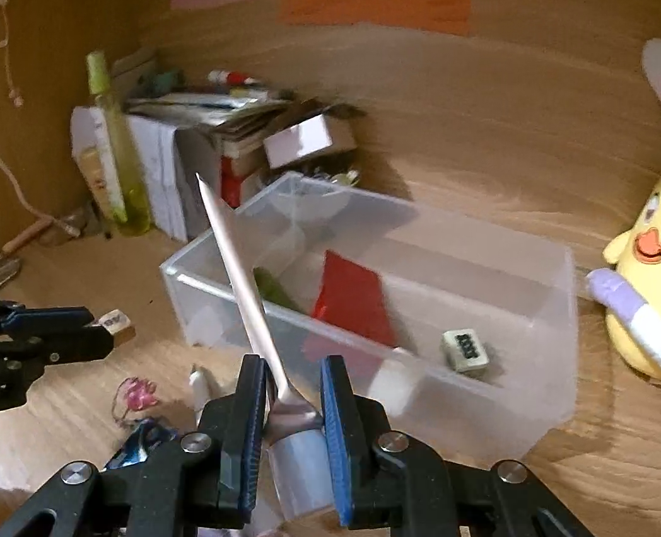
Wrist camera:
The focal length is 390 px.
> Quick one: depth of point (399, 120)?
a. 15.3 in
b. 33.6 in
a
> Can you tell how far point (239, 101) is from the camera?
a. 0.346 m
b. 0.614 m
a
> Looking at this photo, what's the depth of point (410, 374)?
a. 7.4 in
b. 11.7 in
a
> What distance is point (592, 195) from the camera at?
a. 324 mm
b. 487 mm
a
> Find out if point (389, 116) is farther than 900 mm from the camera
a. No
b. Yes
a
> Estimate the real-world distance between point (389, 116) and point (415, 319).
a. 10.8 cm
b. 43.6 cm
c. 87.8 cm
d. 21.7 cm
d
